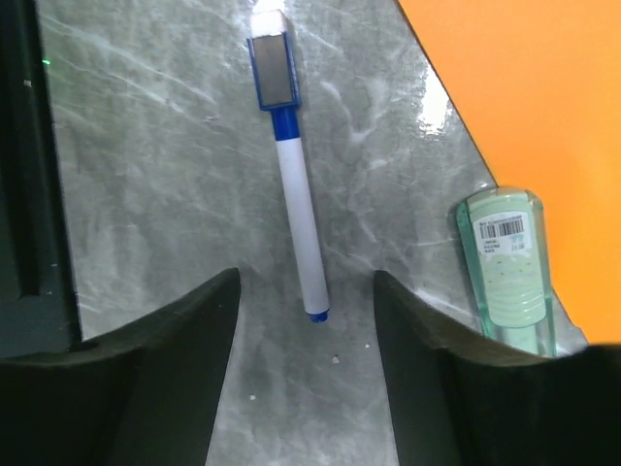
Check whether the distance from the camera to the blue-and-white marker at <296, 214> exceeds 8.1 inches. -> No.
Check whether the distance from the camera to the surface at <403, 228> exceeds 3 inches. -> Yes.
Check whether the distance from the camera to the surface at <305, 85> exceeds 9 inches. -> No.
